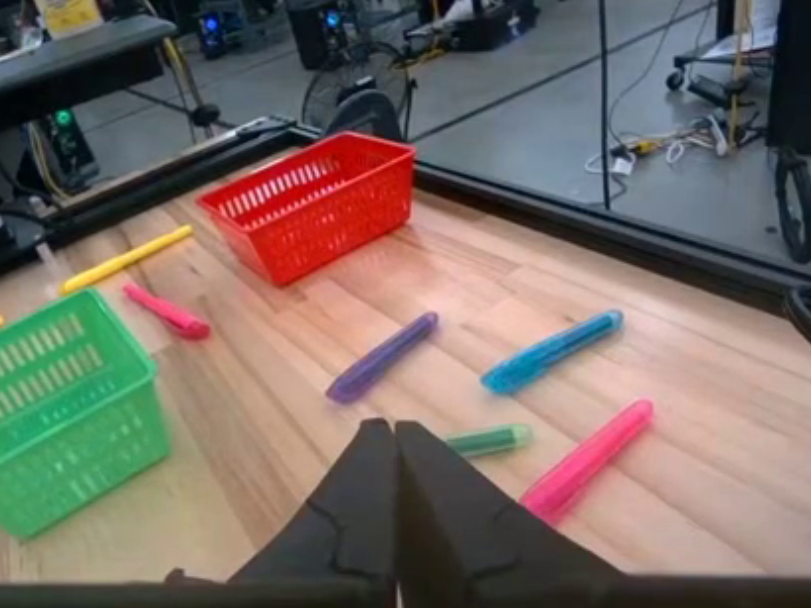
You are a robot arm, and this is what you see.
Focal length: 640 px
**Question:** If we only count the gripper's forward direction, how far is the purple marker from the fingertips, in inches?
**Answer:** 9.8

